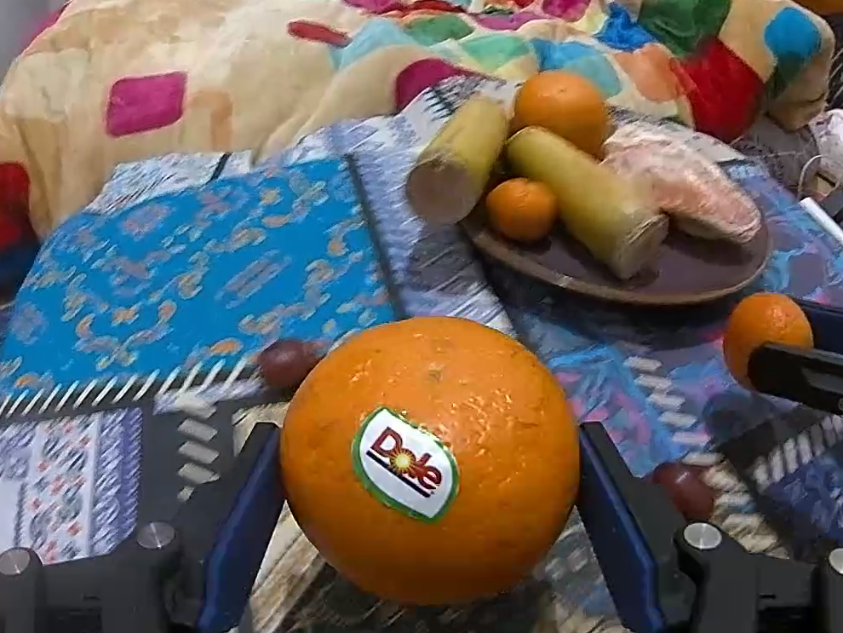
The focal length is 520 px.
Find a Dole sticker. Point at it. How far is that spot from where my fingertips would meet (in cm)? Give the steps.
Where the fingertips would meet: pixel (430, 433), depth ~ 13.1 cm
Dole sticker: pixel (403, 464), depth ~ 8.8 cm
Forward = object depth - fingertip depth = 8.8 - 13.1 = -4.3 cm
Right of the fingertips ~ -0.5 cm
Down from the fingertips ~ -0.5 cm
Total distance = sqrt(forward**2 + right**2 + down**2) = sqrt((-4.3)**2 + (-0.5)**2 + (-0.5)**2) = 4.4 cm
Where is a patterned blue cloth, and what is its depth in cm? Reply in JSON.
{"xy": [166, 284], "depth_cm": 24.0}
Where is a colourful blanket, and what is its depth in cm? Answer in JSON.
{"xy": [162, 65], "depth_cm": 49.8}
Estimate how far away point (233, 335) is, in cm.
21.8
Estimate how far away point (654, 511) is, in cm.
8.1
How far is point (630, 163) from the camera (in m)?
0.274
